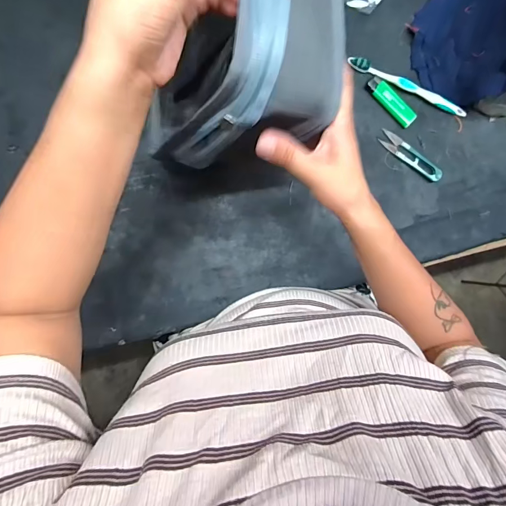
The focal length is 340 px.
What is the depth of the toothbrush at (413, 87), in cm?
47.4
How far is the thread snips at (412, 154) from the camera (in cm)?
48.0
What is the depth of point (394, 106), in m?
0.46
